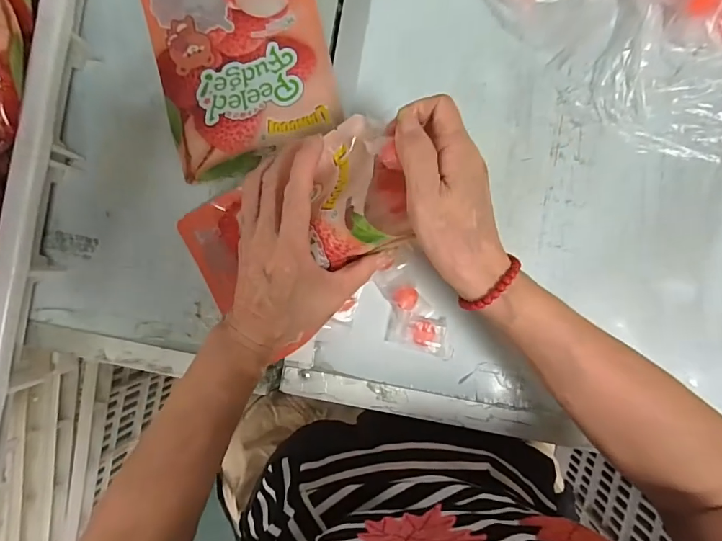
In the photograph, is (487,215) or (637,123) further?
(637,123)

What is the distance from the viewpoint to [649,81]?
0.378 m

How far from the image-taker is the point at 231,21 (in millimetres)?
404

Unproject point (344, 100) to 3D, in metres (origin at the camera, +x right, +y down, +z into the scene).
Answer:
(-0.015, -0.151, 0.390)

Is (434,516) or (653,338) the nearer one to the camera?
(434,516)

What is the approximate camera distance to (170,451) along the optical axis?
0.933ft

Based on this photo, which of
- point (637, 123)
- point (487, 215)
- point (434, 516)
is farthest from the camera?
point (637, 123)

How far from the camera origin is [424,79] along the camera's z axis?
388 mm

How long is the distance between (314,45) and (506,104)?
17.8cm

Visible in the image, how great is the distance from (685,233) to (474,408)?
0.781ft

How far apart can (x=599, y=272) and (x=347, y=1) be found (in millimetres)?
329

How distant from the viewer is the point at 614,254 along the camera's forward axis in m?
0.386

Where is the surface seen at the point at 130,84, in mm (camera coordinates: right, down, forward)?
(-215, -174, 408)

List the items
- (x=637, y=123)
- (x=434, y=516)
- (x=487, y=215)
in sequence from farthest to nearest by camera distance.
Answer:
(x=637, y=123), (x=434, y=516), (x=487, y=215)

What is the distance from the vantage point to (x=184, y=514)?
0.961 feet

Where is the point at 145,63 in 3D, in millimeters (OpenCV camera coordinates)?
(-201, -193, 407)

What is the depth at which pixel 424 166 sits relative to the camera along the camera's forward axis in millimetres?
249

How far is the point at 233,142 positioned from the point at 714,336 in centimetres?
45.9

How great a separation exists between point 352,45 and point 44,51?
248 mm

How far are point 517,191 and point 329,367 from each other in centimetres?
22.7

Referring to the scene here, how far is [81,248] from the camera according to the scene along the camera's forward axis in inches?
16.15

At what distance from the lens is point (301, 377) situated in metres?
0.393

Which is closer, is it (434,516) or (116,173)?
(434,516)
